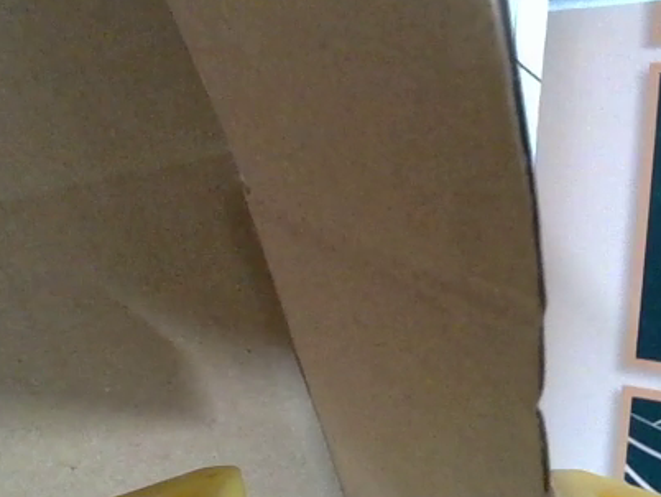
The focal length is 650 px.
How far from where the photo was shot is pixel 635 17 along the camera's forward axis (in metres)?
0.68

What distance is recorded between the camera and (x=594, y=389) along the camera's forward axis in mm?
691

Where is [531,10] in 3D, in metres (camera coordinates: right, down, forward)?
(0.197, -0.232, 0.623)

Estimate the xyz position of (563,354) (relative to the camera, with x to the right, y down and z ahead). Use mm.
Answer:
(261, 119, 707)

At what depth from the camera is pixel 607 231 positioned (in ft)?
2.26

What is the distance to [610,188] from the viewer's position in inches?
27.09

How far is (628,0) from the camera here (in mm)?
677

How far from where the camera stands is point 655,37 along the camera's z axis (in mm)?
669

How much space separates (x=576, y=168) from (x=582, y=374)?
0.750ft

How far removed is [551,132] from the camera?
72.3 cm

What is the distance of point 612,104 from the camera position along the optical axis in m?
0.69

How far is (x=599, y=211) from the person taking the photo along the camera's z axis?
2.274 feet

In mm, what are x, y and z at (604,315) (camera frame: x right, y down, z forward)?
(299, 73, 687)
